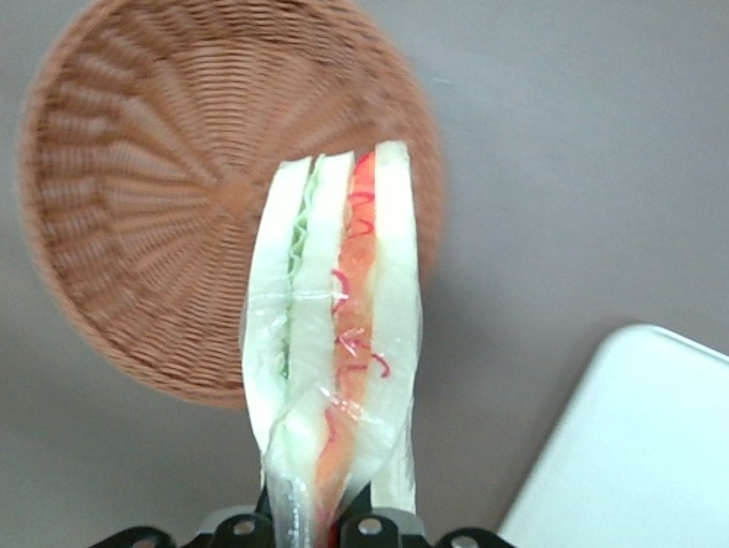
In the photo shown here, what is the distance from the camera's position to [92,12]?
1.210 feet

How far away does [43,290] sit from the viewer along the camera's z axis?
0.47 metres

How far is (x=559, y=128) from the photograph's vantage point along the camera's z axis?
39.7 cm

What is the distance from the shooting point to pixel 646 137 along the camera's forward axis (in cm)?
39.1

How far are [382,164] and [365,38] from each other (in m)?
0.20

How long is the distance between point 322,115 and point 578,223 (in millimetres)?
197

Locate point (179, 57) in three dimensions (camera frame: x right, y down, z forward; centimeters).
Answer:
(-13.1, -15.2, 40.7)

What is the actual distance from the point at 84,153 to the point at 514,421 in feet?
1.25

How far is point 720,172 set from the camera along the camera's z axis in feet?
1.27

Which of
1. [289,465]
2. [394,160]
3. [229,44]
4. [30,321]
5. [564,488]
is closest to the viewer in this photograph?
[289,465]

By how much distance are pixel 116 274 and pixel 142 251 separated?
0.088ft

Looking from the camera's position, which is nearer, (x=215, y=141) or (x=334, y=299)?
(x=334, y=299)

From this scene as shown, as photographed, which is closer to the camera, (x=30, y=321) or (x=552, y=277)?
(x=552, y=277)

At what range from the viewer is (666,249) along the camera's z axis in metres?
0.40

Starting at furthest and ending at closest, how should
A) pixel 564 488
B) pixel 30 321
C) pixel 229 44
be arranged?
pixel 30 321
pixel 564 488
pixel 229 44

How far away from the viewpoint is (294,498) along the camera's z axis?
12.8 centimetres

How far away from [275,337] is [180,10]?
0.31 meters

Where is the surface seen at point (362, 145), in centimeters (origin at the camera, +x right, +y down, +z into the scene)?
(-0.1, -8.9, 40.0)

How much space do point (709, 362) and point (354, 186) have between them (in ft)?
1.16

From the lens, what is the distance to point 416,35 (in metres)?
0.40

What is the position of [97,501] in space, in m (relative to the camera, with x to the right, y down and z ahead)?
(-0.239, 0.203, 0.497)

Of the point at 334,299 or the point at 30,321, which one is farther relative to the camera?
the point at 30,321

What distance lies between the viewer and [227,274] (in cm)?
42.8
